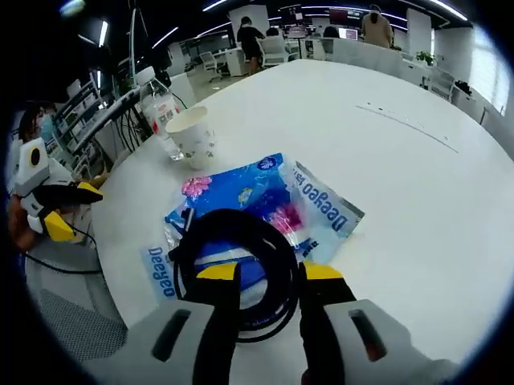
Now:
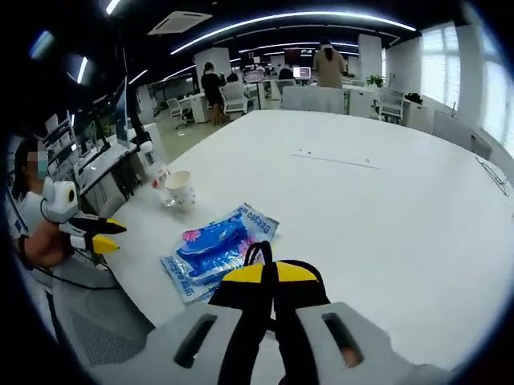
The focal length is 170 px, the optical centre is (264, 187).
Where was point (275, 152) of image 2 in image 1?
[334, 99]
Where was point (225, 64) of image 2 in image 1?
[263, 22]
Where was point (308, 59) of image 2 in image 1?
[356, 22]
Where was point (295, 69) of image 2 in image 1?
[340, 30]
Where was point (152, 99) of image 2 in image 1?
[185, 55]
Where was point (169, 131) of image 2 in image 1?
[203, 84]
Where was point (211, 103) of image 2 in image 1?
[248, 57]
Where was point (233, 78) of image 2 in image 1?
[273, 32]
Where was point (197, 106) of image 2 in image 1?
[233, 59]
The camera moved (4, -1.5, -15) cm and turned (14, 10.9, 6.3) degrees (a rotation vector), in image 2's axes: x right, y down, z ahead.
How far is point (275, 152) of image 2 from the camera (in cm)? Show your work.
Same point in image 1: (334, 99)
Lens distortion: too large to triangulate
Depth by eye ~ 55.8 cm
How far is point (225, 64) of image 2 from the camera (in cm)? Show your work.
Same point in image 1: (263, 22)
Lens distortion: too large to triangulate
Depth by eye ~ 408.9 cm
